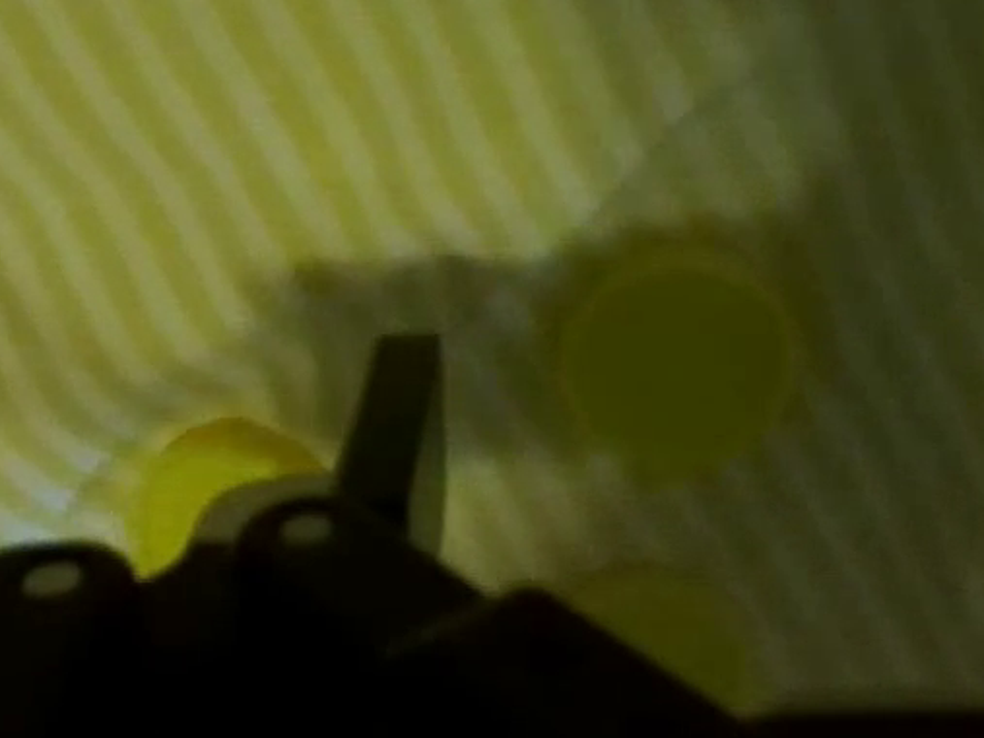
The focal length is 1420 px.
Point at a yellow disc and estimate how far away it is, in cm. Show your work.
Location: (680, 350)
Edges: (583, 429), (769, 294)
Apparent size = √((769 − 583)² + (429 − 294)²) = 230 px
Real size ≈ 3.1 cm
Distance = focal length × real size ÷ apparent size = 1420 × 3.1 ÷ 230 = 19.1 cm
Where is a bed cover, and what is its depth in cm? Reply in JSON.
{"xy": [92, 41], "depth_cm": 17.8}
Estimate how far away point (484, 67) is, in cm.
17.6
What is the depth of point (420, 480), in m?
0.13
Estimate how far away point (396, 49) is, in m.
0.18
